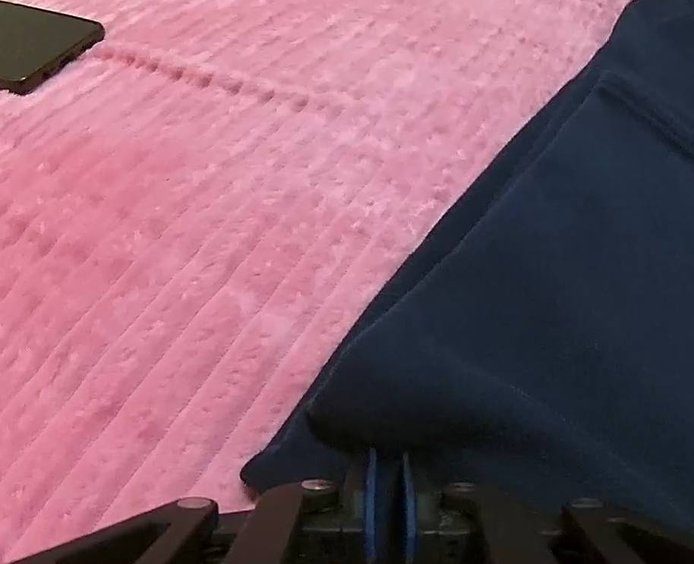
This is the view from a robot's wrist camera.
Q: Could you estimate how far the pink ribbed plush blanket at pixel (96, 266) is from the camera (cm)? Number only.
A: 22.3
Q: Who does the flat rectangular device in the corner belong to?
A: I can't tell who owns it from this photo.
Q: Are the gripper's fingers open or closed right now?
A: Nearly closed, with a narrow gap
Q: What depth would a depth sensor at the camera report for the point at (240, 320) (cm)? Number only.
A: 21.5
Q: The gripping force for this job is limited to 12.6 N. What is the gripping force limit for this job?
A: The gripping force limit is 12.6 N.
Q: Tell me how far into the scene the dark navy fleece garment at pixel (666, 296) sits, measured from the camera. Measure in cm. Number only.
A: 21.7
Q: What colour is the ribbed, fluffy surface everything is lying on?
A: Pink
